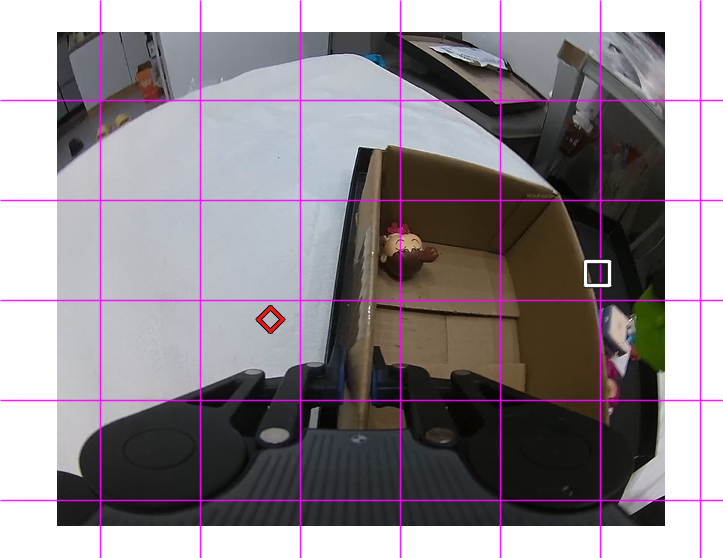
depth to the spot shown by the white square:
26.2 cm
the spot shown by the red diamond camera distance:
20.2 cm
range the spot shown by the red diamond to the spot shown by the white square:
37.4 cm
